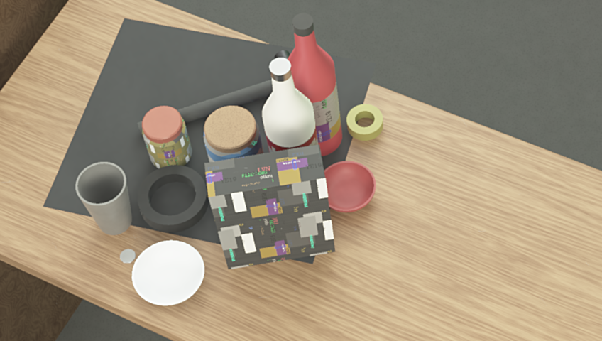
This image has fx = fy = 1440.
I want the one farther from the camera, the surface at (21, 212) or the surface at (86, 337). the surface at (86, 337)
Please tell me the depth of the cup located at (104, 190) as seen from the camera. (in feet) ~7.4 ft
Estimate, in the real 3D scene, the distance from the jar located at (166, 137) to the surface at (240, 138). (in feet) ~0.4 ft
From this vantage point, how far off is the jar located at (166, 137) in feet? ~7.3 ft
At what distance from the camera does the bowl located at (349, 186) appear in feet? ~7.4 ft
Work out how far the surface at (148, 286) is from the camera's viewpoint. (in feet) ~7.2 ft
